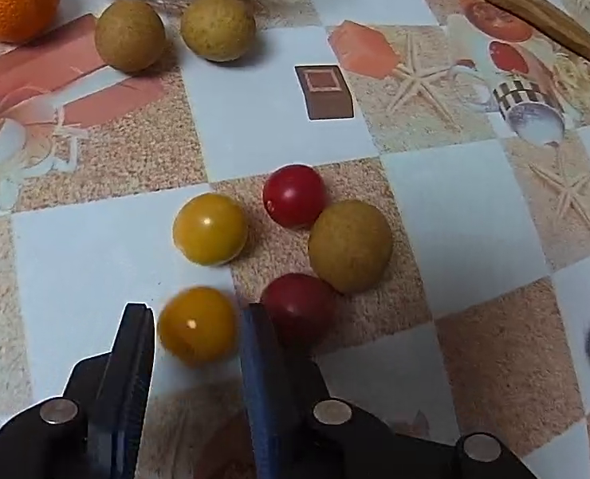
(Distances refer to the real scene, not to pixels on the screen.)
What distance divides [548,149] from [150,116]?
0.18m

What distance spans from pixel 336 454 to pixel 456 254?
0.12 metres

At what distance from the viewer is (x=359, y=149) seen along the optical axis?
0.598 feet

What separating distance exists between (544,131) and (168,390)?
0.21 metres

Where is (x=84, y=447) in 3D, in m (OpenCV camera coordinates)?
(-0.033, 0.035, 0.071)

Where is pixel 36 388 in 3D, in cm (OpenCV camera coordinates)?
(-7.3, 4.6, 12.5)

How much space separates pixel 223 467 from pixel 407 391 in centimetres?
6.5

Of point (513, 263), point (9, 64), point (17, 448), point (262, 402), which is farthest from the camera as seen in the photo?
point (513, 263)

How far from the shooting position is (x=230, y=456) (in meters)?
0.14

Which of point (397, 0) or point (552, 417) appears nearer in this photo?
point (552, 417)

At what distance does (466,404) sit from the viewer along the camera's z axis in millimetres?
163

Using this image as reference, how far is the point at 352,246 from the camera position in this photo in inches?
5.60

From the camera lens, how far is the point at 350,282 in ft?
0.48

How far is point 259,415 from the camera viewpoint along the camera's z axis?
0.283ft

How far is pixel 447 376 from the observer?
164 mm

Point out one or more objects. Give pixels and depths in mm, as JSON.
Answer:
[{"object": "brown longan", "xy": [348, 245], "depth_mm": 142}, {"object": "yellow cherry tomato", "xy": [195, 325], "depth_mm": 131}, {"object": "red tomato", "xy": [299, 306], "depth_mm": 139}]

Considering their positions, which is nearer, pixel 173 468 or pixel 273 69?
pixel 173 468

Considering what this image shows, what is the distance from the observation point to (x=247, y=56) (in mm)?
182
